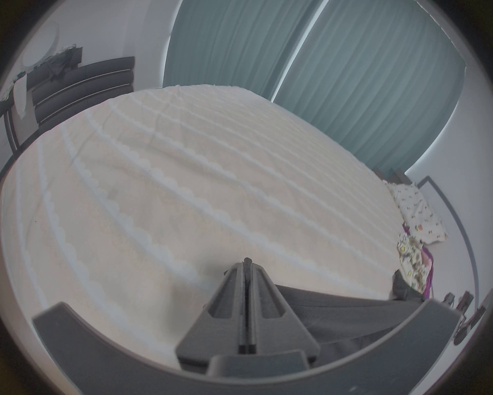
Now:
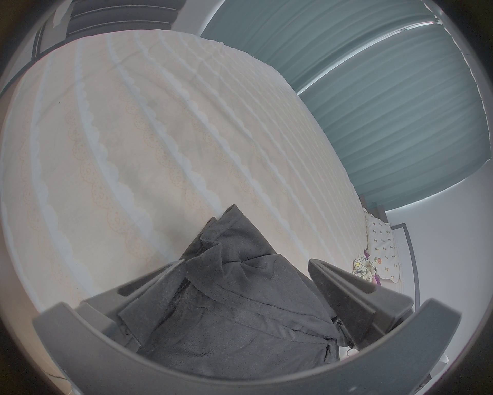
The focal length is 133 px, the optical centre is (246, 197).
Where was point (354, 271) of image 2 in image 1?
[401, 258]
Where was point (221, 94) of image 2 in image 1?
[187, 142]
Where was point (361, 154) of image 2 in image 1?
[356, 128]
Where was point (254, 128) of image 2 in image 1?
[236, 165]
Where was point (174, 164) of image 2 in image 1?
[153, 262]
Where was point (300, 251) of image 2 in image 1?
[338, 284]
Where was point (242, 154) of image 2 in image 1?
[230, 206]
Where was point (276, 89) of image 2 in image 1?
[247, 107]
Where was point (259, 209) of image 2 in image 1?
[271, 267]
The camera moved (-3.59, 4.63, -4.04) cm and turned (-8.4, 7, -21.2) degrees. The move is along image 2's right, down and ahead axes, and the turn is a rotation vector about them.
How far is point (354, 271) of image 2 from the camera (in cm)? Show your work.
Match in image 1: (401, 258)
Lens distortion: too large to triangulate
Depth by eye ≈ 42.8 cm
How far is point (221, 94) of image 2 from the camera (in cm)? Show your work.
Match in image 1: (187, 142)
Lens distortion: too large to triangulate
Depth by eye ≈ 24.2 cm
